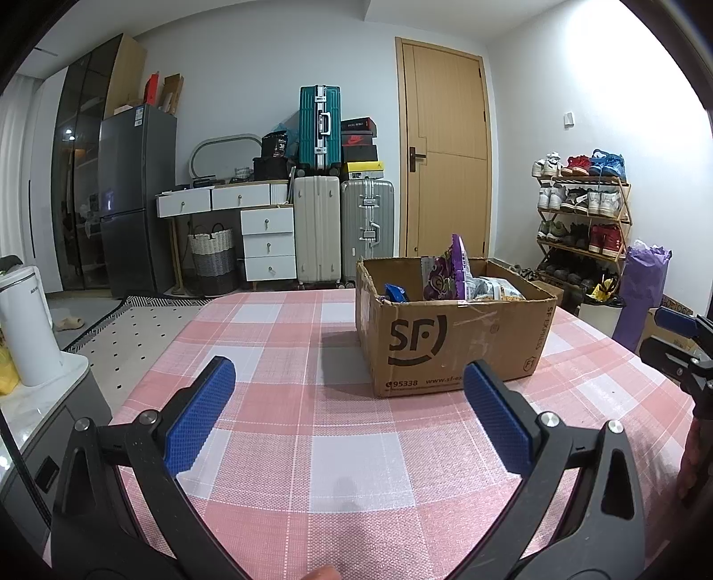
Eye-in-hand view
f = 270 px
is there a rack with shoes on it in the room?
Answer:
yes, there's a shoe rack against the right wall.
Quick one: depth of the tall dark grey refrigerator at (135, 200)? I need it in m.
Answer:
1.73
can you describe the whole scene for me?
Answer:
an open cardboard box with some packets in it sits on a table covered in a pink and white checked cloth, with two dark gripper fingers with blue pads in front. behind it there's a dark fridge, a white dressing table, a few suitcases and a wooden door. a rack full of shoes stands by the wall on the right.
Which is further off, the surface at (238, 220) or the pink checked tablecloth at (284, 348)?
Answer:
surface at (238, 220)
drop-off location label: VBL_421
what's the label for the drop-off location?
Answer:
it's VBL_421
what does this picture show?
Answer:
it shows a room seen past a gripper's jaws, with an open cardboard box on a checked tablecloth and furniture, luggage and shoes in the background.
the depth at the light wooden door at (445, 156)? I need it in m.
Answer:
2.39
